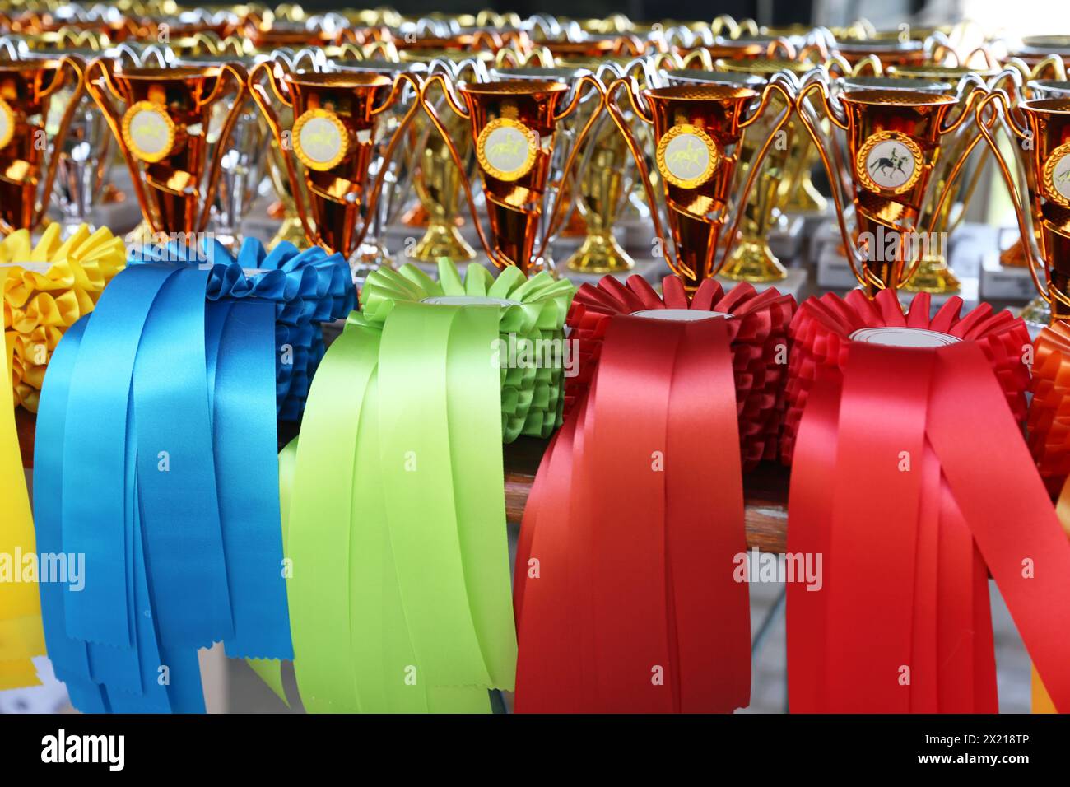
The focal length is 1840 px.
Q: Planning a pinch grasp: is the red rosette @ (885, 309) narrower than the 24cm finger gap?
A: yes
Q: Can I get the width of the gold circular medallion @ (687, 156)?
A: 3.2cm
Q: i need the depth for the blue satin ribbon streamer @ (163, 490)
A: 82.5cm
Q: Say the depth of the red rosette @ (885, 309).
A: 83.5cm
